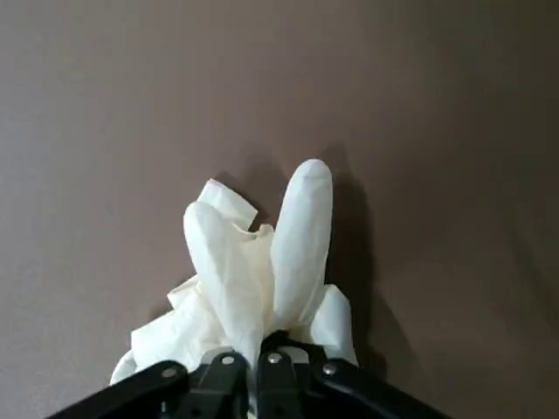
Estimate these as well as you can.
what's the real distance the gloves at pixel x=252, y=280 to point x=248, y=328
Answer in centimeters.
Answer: 1.8cm
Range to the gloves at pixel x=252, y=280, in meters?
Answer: 0.130m
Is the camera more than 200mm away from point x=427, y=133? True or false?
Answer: false
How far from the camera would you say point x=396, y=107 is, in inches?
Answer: 6.5in
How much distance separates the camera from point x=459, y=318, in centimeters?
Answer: 16.2cm
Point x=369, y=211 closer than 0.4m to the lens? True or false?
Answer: true
